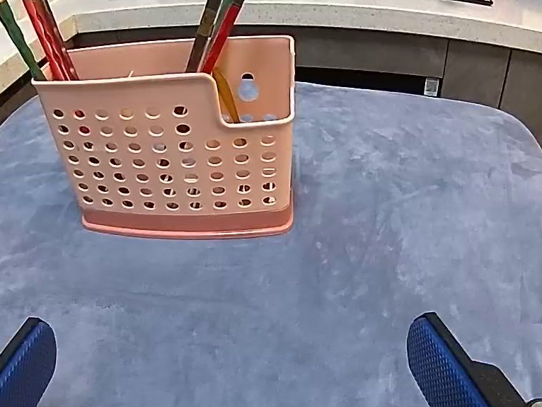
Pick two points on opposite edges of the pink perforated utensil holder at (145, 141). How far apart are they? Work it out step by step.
Physical size ~ 15.6 cm
Edge pixels: (163, 41), (172, 237)
Size in the image = sqrt((172 - 163)**2 + (237 - 41)**2) = 196 px
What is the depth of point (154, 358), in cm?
27.4
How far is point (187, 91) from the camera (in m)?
0.270
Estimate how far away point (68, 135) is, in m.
0.308
